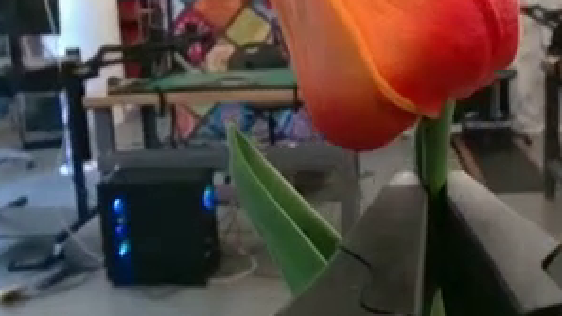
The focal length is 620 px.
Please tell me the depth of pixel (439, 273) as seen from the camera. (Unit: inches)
3.6 inches, roughly.

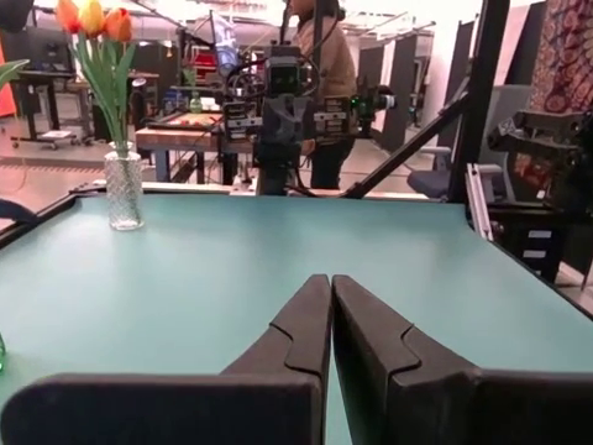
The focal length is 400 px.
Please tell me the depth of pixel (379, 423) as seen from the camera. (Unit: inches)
2.5 inches, roughly.

